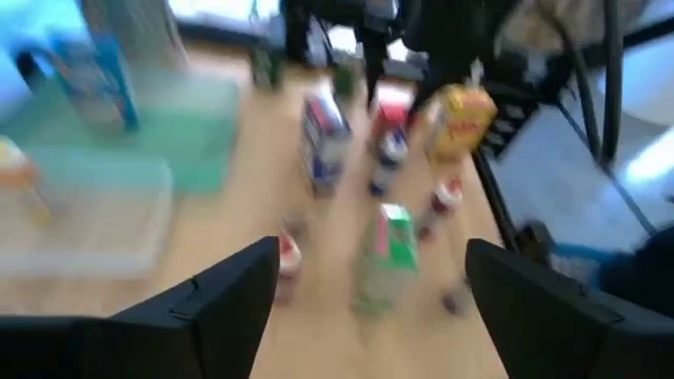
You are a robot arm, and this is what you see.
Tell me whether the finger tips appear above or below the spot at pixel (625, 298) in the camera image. above
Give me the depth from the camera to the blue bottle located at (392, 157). 474mm
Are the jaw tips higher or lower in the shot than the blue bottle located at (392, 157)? lower
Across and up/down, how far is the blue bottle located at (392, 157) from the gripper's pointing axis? 61mm to the right / 60mm down
